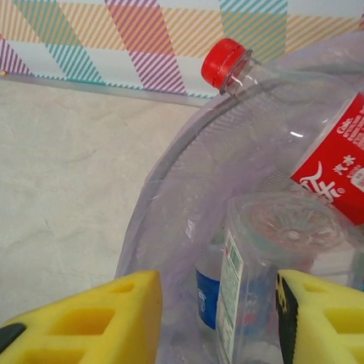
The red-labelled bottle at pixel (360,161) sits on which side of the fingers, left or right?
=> Right
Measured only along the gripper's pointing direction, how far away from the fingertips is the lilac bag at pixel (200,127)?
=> 12.3cm
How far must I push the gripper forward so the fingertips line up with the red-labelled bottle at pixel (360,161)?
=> 7.4cm
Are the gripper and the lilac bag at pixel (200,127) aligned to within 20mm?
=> Yes
